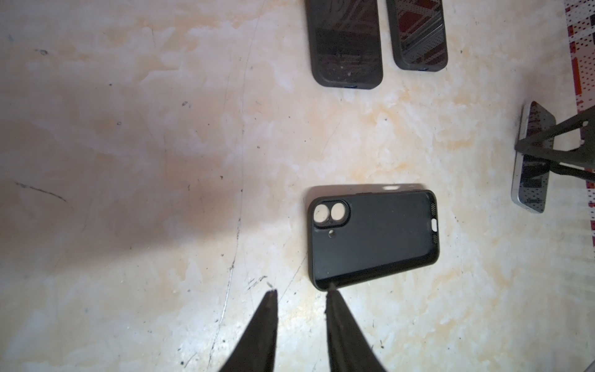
Input: Ignoring the half of the frame that the phone at (531,180) is in, which half remains to look at, left or right?
Output: left
Input: When adding a border on one side to centre the phone at (531,180), which side gets the border, left or right?
Output: right
